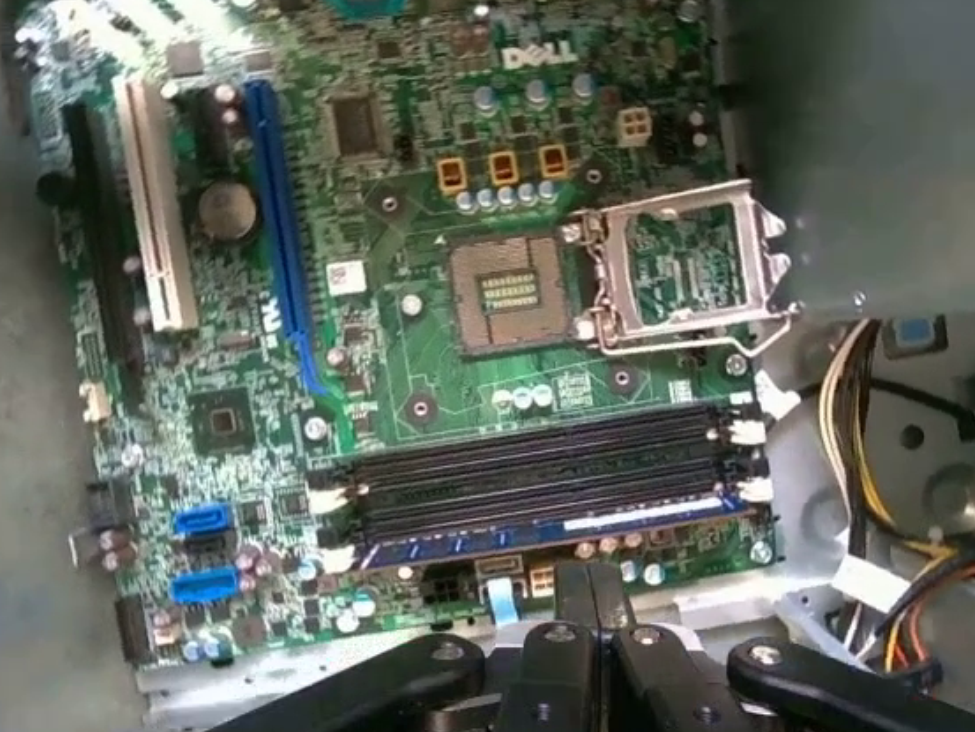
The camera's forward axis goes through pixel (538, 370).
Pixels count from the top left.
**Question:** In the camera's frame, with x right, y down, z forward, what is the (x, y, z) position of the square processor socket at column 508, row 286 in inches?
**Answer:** (-0.4, -1.2, 10.0)

